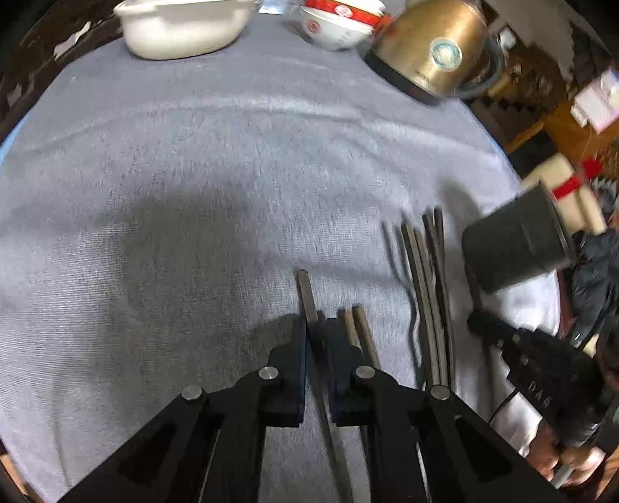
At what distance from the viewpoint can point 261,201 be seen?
148 mm

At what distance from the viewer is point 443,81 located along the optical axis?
0.875 feet

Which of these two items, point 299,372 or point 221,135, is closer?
point 299,372

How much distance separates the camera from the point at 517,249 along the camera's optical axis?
14.5 centimetres

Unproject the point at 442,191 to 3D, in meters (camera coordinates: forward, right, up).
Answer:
(0.224, 0.139, 0.064)

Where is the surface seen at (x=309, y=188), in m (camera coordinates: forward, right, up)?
(0.164, 0.000, 0.043)

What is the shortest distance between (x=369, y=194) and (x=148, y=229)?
0.156m

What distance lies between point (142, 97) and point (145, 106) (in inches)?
0.70

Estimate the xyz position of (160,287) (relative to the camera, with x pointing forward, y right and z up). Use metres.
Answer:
(0.110, -0.078, -0.018)

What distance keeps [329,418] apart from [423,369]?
0.077m

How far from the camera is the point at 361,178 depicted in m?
0.186

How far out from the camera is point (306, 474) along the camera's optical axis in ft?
0.314

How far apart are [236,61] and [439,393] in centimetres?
32.1

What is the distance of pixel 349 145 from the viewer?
0.646 feet

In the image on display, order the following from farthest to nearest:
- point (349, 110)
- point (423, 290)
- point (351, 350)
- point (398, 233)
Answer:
point (349, 110)
point (398, 233)
point (423, 290)
point (351, 350)

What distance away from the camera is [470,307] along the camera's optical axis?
18.0 cm

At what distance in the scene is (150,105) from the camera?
14.8 centimetres

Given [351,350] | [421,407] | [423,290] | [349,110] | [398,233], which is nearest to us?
[421,407]

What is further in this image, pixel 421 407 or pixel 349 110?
pixel 349 110

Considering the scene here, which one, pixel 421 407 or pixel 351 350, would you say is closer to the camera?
pixel 421 407

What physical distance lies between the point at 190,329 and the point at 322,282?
7.9 cm

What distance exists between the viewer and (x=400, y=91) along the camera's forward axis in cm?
29.8

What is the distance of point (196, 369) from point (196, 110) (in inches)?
7.32
